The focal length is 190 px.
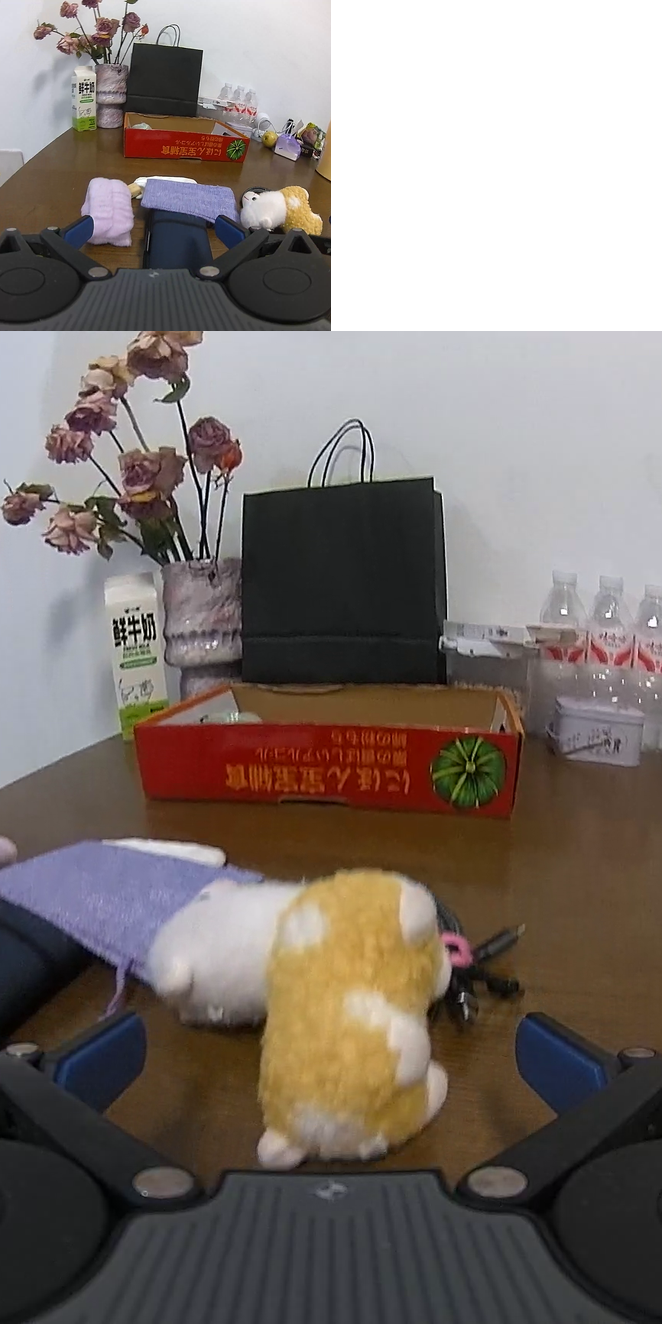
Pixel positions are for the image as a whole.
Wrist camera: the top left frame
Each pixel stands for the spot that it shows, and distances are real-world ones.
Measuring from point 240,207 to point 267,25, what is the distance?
2.933 feet

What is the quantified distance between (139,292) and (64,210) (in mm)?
240

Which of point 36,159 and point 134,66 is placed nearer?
point 36,159

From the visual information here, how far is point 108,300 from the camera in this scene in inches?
1.69

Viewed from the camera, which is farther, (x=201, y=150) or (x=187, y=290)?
(x=201, y=150)

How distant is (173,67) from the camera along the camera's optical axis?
610mm

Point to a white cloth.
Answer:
(141, 181)

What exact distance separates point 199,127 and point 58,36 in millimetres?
723

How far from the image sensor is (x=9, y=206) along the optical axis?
0.722ft

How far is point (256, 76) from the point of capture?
2.423ft

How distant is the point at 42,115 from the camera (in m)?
0.723

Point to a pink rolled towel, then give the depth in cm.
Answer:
(108, 211), 19.9 cm

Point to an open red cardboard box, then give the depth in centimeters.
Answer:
(186,147), 45.1 centimeters

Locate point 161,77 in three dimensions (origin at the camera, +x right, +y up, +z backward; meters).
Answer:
(-0.009, 0.311, -0.624)

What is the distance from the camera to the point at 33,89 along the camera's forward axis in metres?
0.665

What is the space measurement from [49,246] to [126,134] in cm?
35.8

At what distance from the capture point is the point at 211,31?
646mm

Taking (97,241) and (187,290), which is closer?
(187,290)

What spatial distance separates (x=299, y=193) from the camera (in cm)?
22.1

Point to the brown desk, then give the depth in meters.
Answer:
(53, 163), 0.372 meters

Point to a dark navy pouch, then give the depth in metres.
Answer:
(177, 244), 0.180 metres

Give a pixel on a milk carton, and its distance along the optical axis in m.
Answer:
(84, 99), 0.579 m

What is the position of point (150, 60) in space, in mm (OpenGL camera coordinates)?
(-47, 369, -597)
